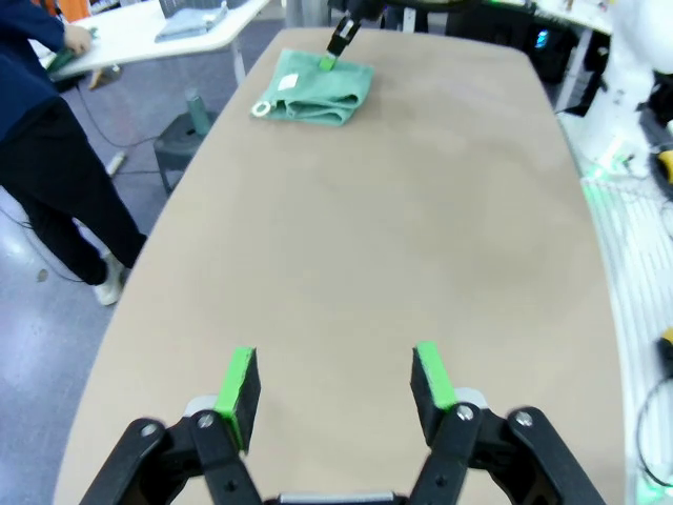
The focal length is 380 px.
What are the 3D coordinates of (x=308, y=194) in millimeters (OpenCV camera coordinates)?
(-34, -85, 490)

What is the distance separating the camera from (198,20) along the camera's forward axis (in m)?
0.91

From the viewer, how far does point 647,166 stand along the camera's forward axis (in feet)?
2.24

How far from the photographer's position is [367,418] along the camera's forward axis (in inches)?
13.09

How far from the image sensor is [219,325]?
390 millimetres

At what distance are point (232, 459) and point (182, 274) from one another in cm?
38.5

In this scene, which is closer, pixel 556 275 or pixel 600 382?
pixel 600 382

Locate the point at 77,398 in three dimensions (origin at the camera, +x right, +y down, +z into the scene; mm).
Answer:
(-1008, 541, 1185)

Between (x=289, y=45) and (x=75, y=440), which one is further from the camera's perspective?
(x=289, y=45)

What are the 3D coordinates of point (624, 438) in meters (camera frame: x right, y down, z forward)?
(0.310, 0.191, 0.291)

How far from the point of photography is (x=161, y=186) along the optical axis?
1.79m

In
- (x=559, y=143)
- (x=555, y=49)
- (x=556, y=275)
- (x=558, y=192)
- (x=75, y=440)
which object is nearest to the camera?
(x=75, y=440)

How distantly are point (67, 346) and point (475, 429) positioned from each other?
1.72 meters

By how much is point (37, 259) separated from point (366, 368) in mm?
2009

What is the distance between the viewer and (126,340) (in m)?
0.38

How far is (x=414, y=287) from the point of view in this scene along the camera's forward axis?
1.337ft

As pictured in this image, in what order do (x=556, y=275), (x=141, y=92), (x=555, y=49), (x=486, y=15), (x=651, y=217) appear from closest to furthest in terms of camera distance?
(x=556, y=275) → (x=651, y=217) → (x=486, y=15) → (x=555, y=49) → (x=141, y=92)

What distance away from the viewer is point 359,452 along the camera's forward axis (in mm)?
314

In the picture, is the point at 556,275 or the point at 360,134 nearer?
the point at 556,275

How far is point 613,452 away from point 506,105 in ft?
1.90

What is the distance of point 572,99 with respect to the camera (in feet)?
5.54

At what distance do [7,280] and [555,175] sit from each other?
7.674ft

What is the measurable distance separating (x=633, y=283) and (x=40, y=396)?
1.96 meters
